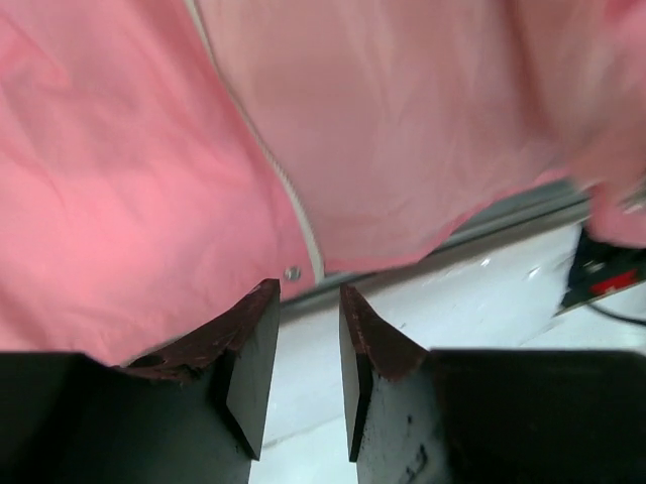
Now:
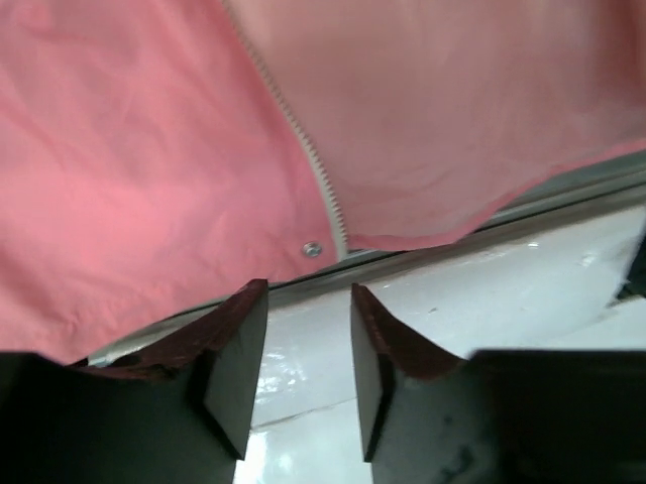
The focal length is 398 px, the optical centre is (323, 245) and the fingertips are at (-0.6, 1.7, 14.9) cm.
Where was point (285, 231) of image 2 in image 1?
[268, 258]
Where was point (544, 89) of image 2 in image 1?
[482, 130]
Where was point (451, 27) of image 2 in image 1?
[404, 83]
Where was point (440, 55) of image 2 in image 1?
[396, 107]
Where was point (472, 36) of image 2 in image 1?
[422, 89]
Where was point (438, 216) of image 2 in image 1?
[402, 238]
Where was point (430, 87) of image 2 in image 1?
[389, 130]
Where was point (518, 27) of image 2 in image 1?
[457, 81]
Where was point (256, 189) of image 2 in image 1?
[242, 221]
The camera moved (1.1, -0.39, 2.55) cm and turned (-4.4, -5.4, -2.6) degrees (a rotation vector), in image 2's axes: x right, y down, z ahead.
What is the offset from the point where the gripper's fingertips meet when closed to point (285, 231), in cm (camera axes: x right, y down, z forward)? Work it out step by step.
Same point in image 1: (268, 258)
Lens distortion: small
With the camera's turn undone = (268, 258) rotated by (4.4, 5.4, 2.6) degrees = (306, 226)
Disparity in x = 306 − 285 = 21 px
Pixels from centre = 306 − 323 = -17 px
Depth = (focal length × move right − pixels from centre × move ahead) ÷ disparity = (398 × 1.1 − (-17) × 2.55) ÷ 21 = (437.8 − (-43.35)) ÷ 21 = 481.15 ÷ 21 = 22.9 cm
Right of the camera = (x − centre x) × depth ÷ focal length = (285 − 323) × 22.9 ÷ 398 = -2.2 cm
Down from the camera = (y − centre y) × depth ÷ focal length = (231 − 245) × 22.9 ÷ 398 = -0.8 cm
From the fingertips = (right, down, depth) − fingertips = (-2.2, -0.8, 22.9) − (-0.6, 1.7, 14.9) = (-1.6, -2.5, 8.0) cm
Is that point where the fingertips would close? no
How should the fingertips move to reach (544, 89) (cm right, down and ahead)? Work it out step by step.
Same point in image 1: (482, 130)
Lens distortion: small
With the camera's turn undone = (482, 130) rotated by (4.4, 5.4, 2.6) degrees = (538, 99)
Disparity in y = 99 − 89 = 10 px
Pixels from centre = 99 − 245 = -146 px
Depth = (focal length × move down − pixels from centre × move ahead) ÷ disparity = (398 × (-0.39) − (-146) × 2.55) ÷ 10 = (-155.22 − (-372.3)) ÷ 10 = 217.08 ÷ 10 = 21.7 cm
Right of the camera ≈ 12.2 cm
Down from the camera ≈ -8.7 cm
From the fingertips = (right, down, depth) − fingertips = (12.2, -8.7, 21.7) − (-0.6, 1.7, 14.9) = (12.8, -10.4, 6.8) cm
Is that point where the fingertips would close? no
